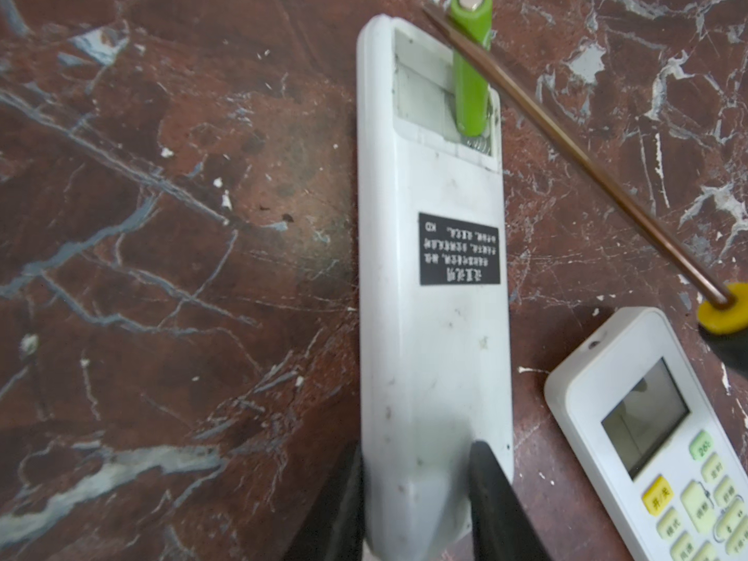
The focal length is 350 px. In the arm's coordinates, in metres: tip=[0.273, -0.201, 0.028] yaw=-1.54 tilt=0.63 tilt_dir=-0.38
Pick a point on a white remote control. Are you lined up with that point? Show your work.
White remote control: pixel (431, 331)
Where the gripper would land, going straight down: (416, 467)
Offset right in the image ~ 0.000 m
Offset up in the image ~ 0.034 m
Image right, in the arm's axes = (cos(yaw), sin(yaw)) = (cos(-1.54), sin(-1.54)) = (0.031, -1.000)
Image up, in the arm's axes = (-sin(yaw), cos(yaw)) = (1.000, 0.031)
Move = offset right * image right + offset up * image up = 0.000 * (0.031, -1.000) + 0.034 * (1.000, 0.031) = (0.034, 0.001) m
Target = tip + move = (0.273, -0.201) + (0.034, 0.001) = (0.307, -0.200) m
Length of the move = sqrt(0.034**2 + 0.001**2) = 0.034 m
Lined up (within 0.02 m)? 0.034 >= 0.02, so no
